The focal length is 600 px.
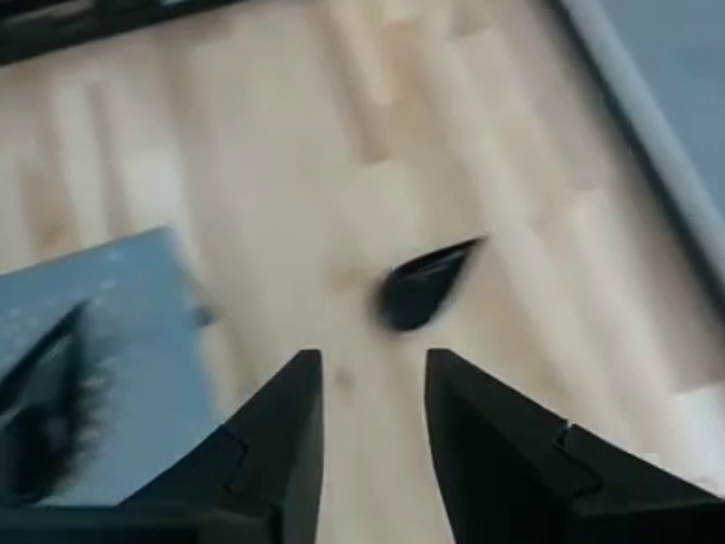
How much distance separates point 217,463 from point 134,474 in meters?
0.239

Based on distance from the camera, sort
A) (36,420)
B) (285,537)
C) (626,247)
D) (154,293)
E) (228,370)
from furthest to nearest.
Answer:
1. (626,247)
2. (228,370)
3. (154,293)
4. (36,420)
5. (285,537)

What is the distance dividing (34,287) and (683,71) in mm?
1723

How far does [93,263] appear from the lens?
1.005ft

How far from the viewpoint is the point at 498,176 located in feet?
1.657

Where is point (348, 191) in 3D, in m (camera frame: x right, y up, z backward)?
(-0.012, 0.066, -0.497)

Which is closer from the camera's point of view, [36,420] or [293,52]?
[36,420]

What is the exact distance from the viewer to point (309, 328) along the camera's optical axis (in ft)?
1.494

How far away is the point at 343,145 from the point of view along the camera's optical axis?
1.680 ft

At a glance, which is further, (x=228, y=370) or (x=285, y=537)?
(x=228, y=370)

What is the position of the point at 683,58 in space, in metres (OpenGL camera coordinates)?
(0.839, 0.560, -1.617)

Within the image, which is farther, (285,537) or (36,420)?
(36,420)

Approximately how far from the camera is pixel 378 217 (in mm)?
489

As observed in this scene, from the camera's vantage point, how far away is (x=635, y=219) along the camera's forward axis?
49.4cm

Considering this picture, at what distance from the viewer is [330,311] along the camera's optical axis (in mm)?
460

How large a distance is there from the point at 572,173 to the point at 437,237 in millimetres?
129

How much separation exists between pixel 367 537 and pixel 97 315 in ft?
0.776

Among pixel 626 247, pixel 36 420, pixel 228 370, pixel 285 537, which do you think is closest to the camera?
pixel 285 537

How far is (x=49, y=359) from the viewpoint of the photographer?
0.272 meters

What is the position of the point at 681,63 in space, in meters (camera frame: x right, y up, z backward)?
(0.831, 0.543, -1.610)

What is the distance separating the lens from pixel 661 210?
0.493 m

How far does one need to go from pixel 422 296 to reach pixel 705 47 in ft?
5.186

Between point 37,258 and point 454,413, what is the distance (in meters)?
0.468
